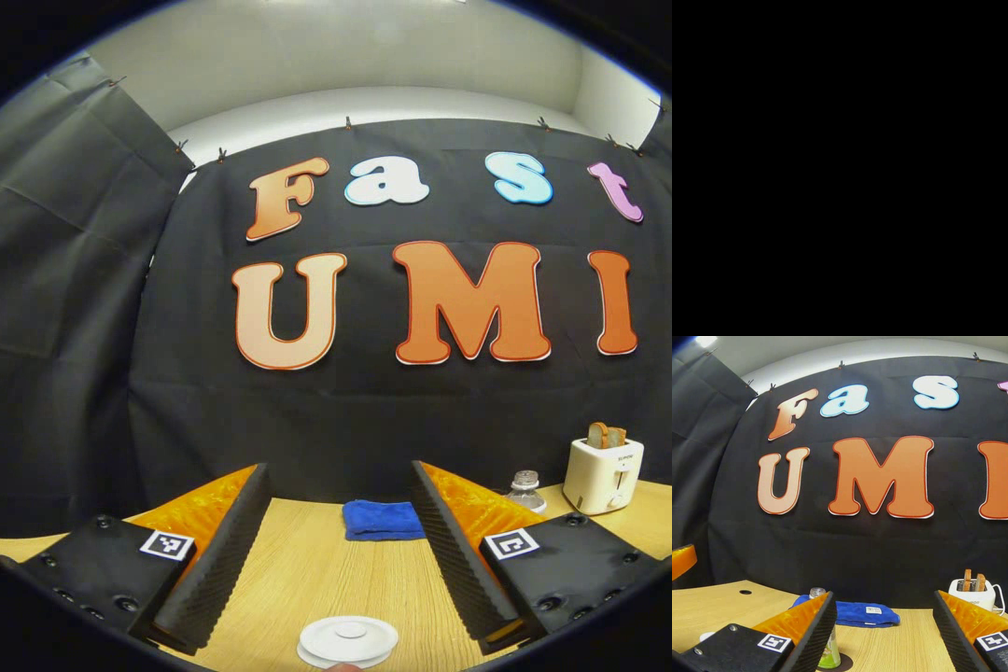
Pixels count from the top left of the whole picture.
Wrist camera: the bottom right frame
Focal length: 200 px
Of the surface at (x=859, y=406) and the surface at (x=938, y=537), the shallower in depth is the surface at (x=938, y=537).
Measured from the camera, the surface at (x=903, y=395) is 59.0 centimetres away.
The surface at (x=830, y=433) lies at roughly 67.2 centimetres from the camera.
